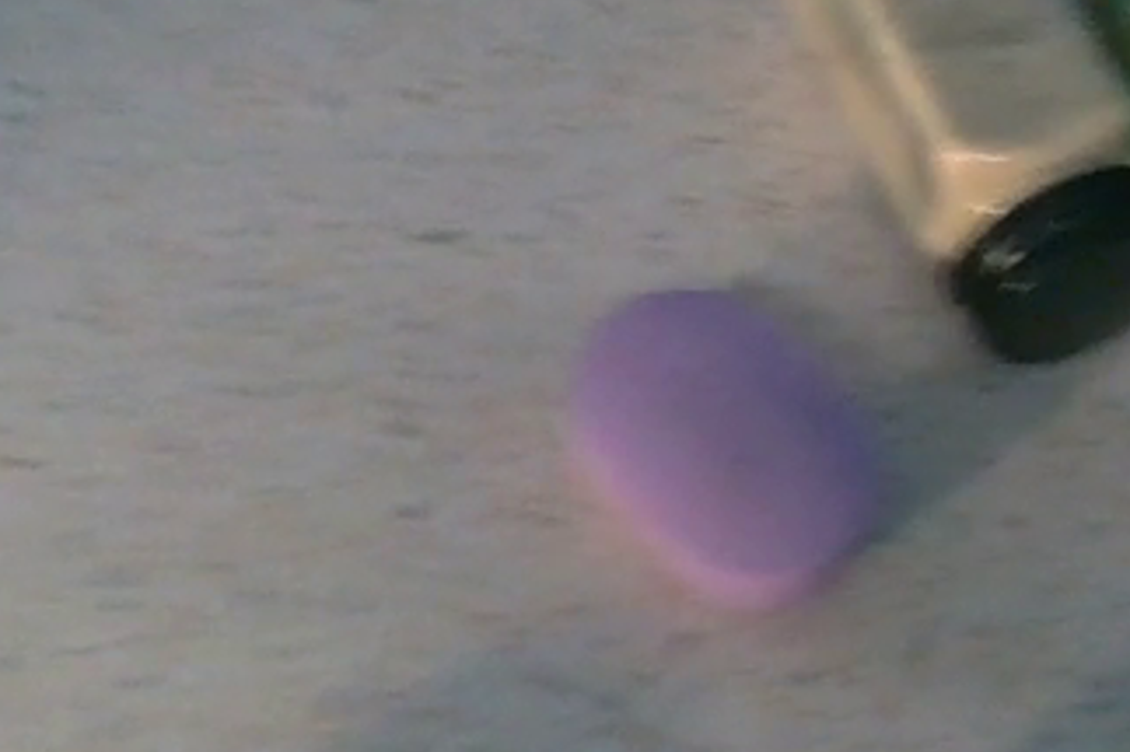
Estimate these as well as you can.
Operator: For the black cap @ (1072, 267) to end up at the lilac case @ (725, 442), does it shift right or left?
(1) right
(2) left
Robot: 2
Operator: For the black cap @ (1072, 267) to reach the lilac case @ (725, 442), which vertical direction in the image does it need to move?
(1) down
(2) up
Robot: 1
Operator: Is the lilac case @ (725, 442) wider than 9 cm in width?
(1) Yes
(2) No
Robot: 2
